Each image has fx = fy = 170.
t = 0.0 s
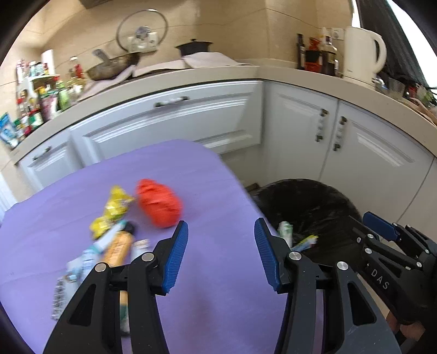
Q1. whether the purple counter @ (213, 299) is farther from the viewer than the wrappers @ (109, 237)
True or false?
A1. false

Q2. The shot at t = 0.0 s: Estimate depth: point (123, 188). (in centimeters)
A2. approximately 26.6 cm

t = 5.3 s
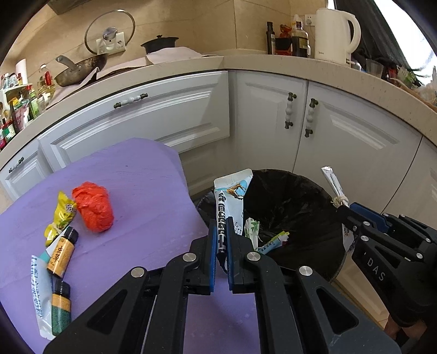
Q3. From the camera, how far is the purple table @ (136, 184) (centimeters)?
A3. approximately 21.8 cm

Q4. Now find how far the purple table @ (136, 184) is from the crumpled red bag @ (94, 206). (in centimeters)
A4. approximately 8.3 cm

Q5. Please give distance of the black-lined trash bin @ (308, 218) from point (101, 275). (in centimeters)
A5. approximately 35.5 cm

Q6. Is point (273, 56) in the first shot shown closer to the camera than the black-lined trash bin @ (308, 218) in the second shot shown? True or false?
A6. false

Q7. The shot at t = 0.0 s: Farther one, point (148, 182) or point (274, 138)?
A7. point (274, 138)

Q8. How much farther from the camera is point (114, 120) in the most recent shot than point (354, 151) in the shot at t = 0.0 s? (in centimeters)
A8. 7.3 cm

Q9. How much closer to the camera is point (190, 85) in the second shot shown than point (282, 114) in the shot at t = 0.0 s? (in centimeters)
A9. 9.0 cm

